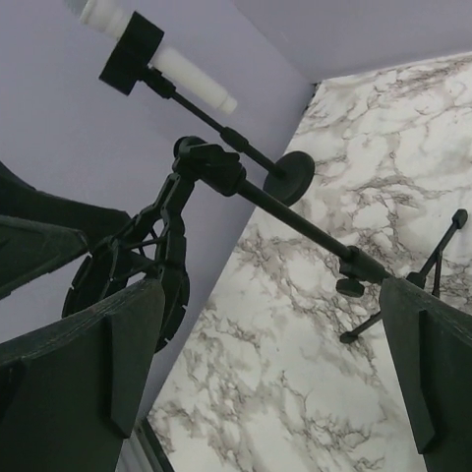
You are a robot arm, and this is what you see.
Question: How far would my fingertips travel in a straight line to get to the microphone (cm)? Reply in plain English.
Answer: The microphone is 43.3 cm away.

